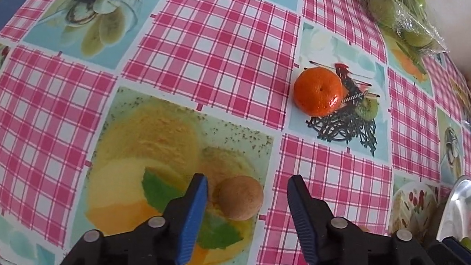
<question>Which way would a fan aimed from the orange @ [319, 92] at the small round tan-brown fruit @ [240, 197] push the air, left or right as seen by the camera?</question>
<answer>left</answer>
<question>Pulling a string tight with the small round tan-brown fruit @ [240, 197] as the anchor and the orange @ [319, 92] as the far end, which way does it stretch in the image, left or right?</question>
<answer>right</answer>
